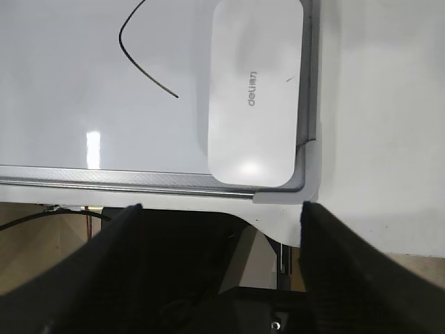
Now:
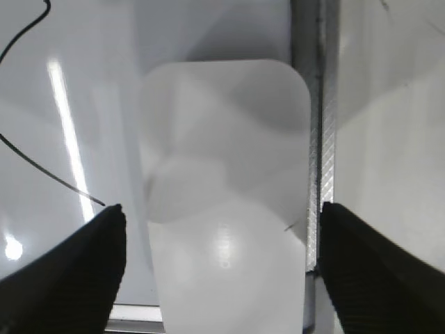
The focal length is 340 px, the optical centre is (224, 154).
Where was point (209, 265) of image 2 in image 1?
[242, 105]
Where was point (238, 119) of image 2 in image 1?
[266, 20]
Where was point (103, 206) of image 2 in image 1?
[177, 98]
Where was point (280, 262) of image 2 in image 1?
[283, 102]
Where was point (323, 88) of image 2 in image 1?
[312, 24]
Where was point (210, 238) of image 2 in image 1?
[244, 86]
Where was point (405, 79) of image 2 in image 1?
[358, 24]
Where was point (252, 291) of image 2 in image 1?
[265, 124]
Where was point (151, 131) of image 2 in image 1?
[220, 27]
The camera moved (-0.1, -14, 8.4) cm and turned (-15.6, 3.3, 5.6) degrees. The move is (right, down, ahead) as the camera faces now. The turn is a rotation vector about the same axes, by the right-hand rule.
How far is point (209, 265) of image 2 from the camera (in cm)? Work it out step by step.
Match in image 1: (242, 105)
Lens distortion: small
Without the rotation = (242, 105) rotated by (15.6, -3.3, -5.6) degrees = (213, 4)
Disparity in y = 4 - 265 = -261 px
Pixels from centre = 4 - 154 = -150 px
Depth = (focal length × move down - pixels from centre × move ahead) / disparity = (340 × (-14) - (-150) × 8.4) / (-261) = (-4760 - (-1260)) / (-261) = -3500 / (-261) = 13.4 cm
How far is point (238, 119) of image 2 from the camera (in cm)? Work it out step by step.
Match in image 1: (266, 20)
Lens distortion: small
Without the rotation = (266, 20) rotated by (15.6, -3.3, -5.6) degrees = (231, -105)
Disparity in y = -105 - 119 = -224 px
Pixels from centre = -105 - 154 = -259 px
Depth = (focal length × move down - pixels from centre × move ahead) / disparity = (340 × (-14) - (-259) × 8.4) / (-224) = (-4760 - (-2175.6)) / (-224) = -2584.4 / (-224) = 11.5 cm
